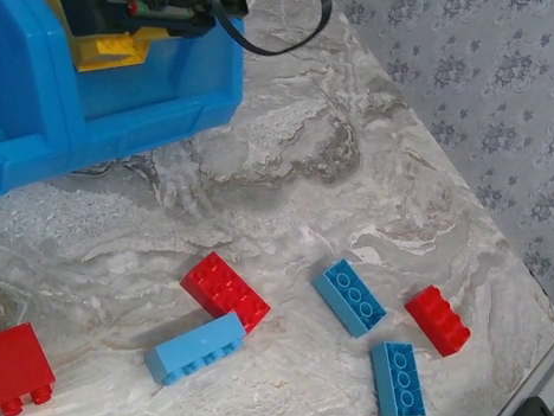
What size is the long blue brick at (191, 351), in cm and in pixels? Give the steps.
Physical span: about 6.8 cm
Edges: (151, 371), (243, 327)
Span in the image = sqrt((243 - 151)^2 + (371 - 327)^2) = 102 px
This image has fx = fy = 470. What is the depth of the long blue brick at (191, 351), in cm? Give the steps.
Distance = focal length * physical span / span in the image = 470 * 6.8 / 102 = 31.3 cm
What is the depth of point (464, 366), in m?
0.46
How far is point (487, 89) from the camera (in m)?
0.61
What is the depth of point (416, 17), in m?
0.65
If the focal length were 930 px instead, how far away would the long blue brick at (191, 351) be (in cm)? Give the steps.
Distance = focal length * physical span / span in the image = 930 * 6.8 / 102 = 62.0 cm
